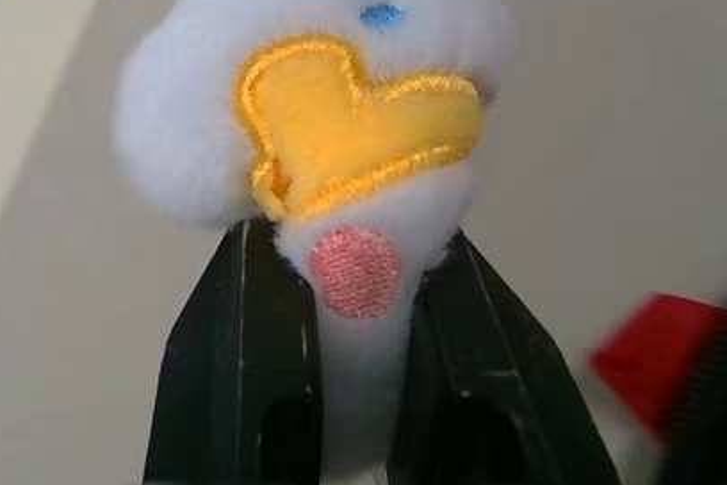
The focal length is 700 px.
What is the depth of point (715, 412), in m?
0.119
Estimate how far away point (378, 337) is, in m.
0.068
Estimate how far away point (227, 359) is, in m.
0.062
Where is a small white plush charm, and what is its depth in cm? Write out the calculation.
Pixel: (310, 90)
Edge pixels: (117, 120), (456, 229)
Apparent span = √((456 - 117)² + (229 - 120)²) = 356 px
True span ≈ 4.2 cm
Depth = focal length · true span / apparent span = 700 · 4.2 / 356 = 8.3 cm
